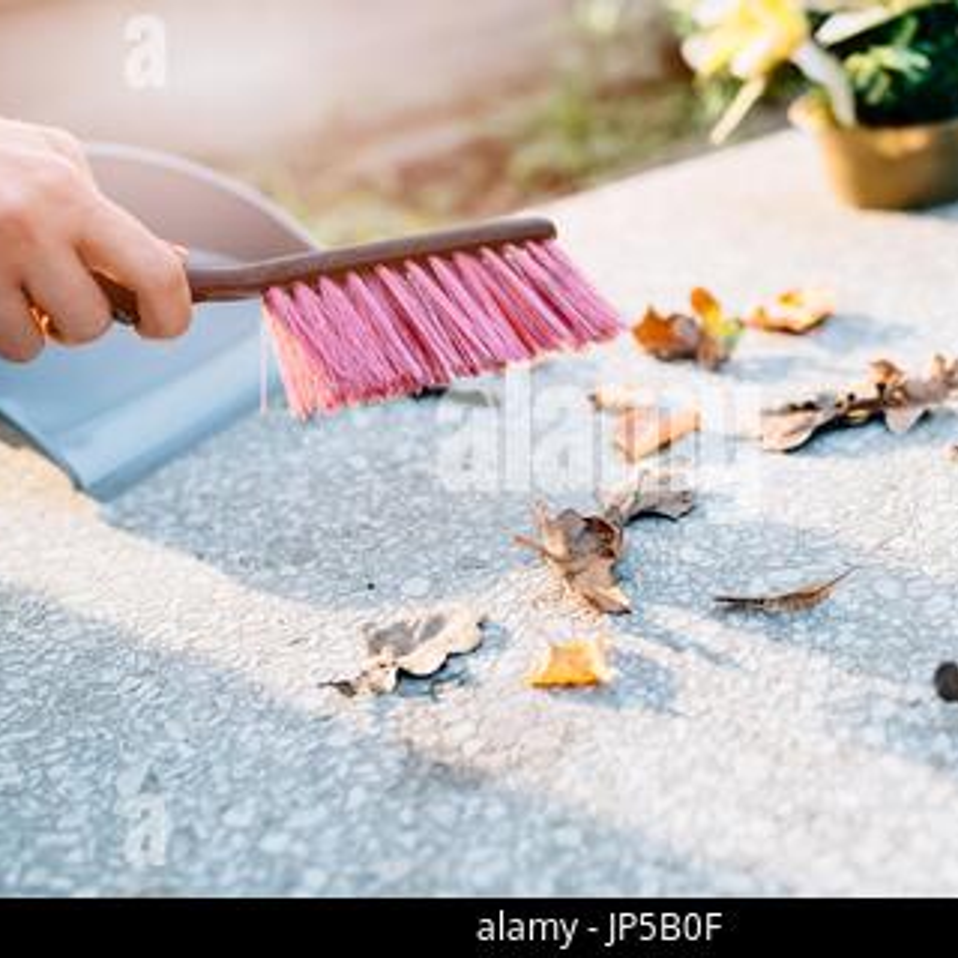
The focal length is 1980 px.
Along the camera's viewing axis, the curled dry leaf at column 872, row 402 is 1.059 meters out.
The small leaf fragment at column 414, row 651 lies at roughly 0.904 meters from the camera.
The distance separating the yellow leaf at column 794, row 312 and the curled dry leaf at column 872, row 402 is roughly 0.149 meters.
